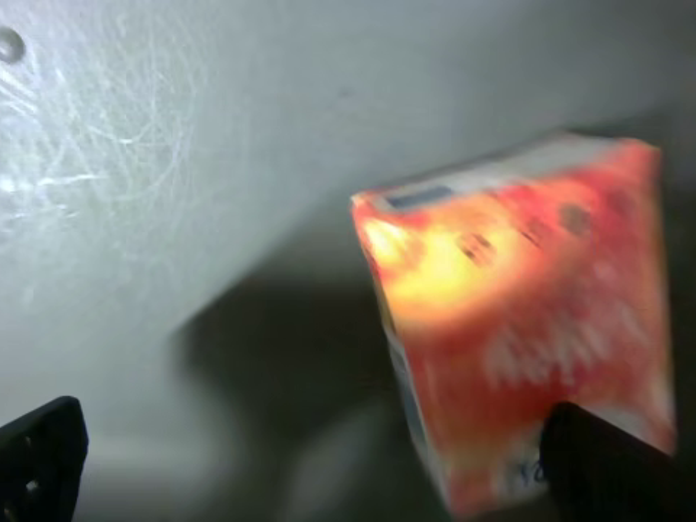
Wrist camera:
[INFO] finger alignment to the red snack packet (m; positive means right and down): (+0.03, -0.04)
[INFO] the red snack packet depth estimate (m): 0.08
